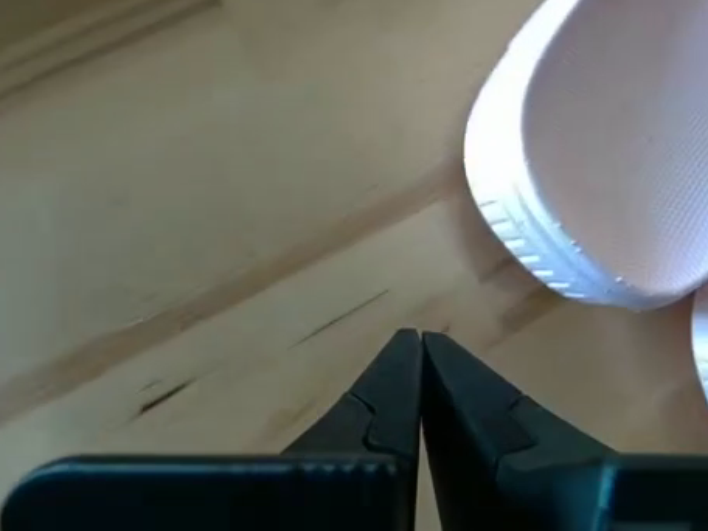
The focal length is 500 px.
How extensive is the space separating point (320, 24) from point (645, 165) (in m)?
0.091

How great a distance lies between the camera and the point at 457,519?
0.246ft

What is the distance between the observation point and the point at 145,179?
0.127 meters

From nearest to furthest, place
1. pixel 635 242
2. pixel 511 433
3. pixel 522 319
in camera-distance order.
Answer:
pixel 511 433
pixel 635 242
pixel 522 319

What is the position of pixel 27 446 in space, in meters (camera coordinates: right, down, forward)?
(-0.078, 0.044, 0.124)

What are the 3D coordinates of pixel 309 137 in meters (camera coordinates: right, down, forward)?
(-0.011, -0.034, 0.133)

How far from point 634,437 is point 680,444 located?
0.018 m

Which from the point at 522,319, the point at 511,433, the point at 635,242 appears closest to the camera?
the point at 511,433

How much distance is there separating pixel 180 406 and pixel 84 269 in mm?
41

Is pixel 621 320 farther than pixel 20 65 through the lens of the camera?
Yes

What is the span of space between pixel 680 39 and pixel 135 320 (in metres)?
0.155

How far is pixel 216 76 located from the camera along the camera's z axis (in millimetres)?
129

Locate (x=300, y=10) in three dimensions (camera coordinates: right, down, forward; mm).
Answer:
(-14, -67, 132)

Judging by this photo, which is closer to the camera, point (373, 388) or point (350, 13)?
point (373, 388)

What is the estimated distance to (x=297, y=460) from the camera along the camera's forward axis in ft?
0.118

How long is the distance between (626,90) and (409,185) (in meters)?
0.059

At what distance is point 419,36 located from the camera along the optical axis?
0.453 feet

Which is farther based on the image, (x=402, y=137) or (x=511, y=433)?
(x=402, y=137)

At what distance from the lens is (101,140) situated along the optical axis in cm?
12.5

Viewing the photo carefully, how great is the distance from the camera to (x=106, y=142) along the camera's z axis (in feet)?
0.410

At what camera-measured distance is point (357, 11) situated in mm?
135

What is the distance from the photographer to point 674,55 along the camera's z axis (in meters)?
0.122

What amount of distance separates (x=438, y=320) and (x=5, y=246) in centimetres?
10.9
